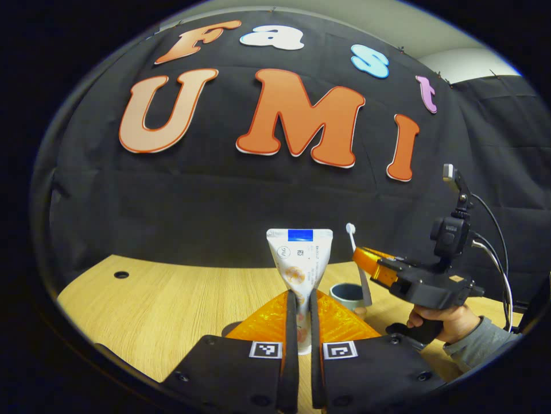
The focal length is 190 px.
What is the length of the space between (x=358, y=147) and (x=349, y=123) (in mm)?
96

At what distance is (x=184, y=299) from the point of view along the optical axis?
13.98 inches

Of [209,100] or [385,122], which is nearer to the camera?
[209,100]

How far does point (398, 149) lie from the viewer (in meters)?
0.56

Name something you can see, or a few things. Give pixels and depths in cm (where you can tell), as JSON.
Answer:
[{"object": "toothpaste", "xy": [300, 259], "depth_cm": 12.8}, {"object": "bench", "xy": [163, 305], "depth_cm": 30.4}, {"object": "cup", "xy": [349, 294]}]

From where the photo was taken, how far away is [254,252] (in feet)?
1.82

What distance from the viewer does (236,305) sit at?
378mm

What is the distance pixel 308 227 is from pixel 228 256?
0.899 feet

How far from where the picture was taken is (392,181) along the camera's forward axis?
0.58 meters

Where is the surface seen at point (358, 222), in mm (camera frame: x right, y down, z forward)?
(290, 60, 595)

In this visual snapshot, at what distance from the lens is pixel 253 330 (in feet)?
0.25

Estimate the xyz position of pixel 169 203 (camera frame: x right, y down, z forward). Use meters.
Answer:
(-0.302, -0.014, 0.457)

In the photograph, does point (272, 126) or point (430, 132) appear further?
point (430, 132)

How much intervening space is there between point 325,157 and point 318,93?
0.24m

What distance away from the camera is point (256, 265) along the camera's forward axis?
56.6cm

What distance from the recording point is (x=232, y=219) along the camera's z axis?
511 mm

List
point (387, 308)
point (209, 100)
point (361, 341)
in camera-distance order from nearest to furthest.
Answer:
point (361, 341) < point (387, 308) < point (209, 100)

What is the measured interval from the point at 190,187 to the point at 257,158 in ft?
0.67
